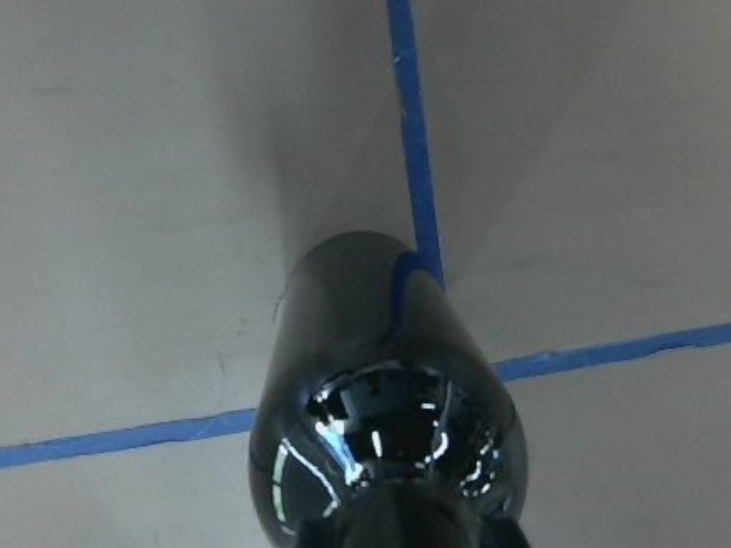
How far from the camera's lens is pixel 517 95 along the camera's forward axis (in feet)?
1.073

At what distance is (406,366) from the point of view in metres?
0.190

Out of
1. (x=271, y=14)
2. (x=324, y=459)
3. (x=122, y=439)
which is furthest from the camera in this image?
(x=122, y=439)

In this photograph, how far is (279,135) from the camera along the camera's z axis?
321 millimetres

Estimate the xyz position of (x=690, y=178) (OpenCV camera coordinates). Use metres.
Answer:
(0.144, -0.042, 0.343)

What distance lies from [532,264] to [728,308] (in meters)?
0.097

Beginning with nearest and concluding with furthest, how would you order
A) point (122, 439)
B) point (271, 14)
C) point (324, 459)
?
1. point (324, 459)
2. point (271, 14)
3. point (122, 439)

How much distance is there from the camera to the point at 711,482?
0.383m

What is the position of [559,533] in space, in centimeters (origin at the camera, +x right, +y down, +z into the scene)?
(9.6, 12.9, 38.1)

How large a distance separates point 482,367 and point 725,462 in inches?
9.32

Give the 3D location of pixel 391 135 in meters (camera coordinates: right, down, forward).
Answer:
(0.011, -0.059, 0.326)

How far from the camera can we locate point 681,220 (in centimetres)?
34.8

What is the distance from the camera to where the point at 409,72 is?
0.320m

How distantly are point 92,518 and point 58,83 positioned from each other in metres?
0.197

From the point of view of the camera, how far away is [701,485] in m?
0.382

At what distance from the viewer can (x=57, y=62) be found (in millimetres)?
306

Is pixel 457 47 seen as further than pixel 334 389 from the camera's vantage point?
Yes

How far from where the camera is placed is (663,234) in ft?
1.143

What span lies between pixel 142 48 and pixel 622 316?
240mm

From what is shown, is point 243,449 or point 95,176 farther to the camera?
point 243,449

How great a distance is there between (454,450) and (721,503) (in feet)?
0.885

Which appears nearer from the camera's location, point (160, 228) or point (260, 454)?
point (260, 454)

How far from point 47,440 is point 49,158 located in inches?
5.01
